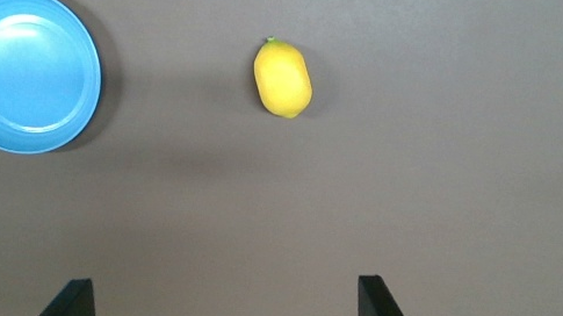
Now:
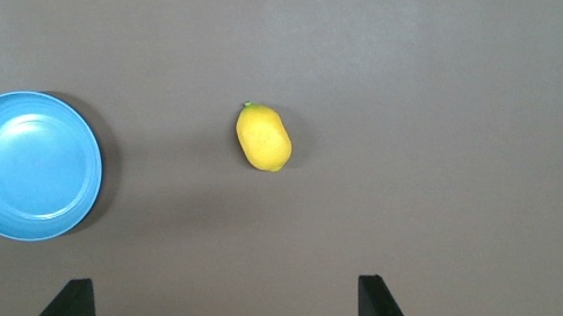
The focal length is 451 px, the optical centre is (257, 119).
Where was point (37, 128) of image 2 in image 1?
[34, 32]
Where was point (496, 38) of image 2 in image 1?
[561, 7]
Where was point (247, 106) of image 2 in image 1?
[270, 41]
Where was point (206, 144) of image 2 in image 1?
[217, 77]
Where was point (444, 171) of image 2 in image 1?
[471, 145]
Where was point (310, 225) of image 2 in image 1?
[317, 181]
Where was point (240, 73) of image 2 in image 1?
[267, 4]
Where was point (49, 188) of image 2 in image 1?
[41, 100]
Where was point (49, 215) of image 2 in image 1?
[38, 129]
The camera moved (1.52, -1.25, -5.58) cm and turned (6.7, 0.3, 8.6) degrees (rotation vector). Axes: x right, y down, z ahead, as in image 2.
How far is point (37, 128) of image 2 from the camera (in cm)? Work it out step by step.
Same point in image 1: (34, 32)
Lens distortion: small
Without the rotation = (34, 32) rotated by (-6.7, -0.3, -8.6) degrees = (27, 119)
Shift in x = 27 − 37 = -10 px
Pixels from centre = 27 − 257 = -230 px
Depth = (focal length × move right − pixels from centre × move ahead) / shift = (451 × 1.52 − (-230) × (-5.58)) / (-10) = (685.52 − 1283.4) / (-10) = -597.88 / (-10) = 59.8 cm
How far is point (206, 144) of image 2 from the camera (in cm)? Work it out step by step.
Same point in image 1: (217, 77)
Lens distortion: small
Without the rotation = (217, 77) rotated by (-6.7, -0.3, -8.6) degrees = (213, 136)
Shift in y = 136 − 144 = -8 px, too small to triangulate
Estimated depth ≈ 59.8 cm
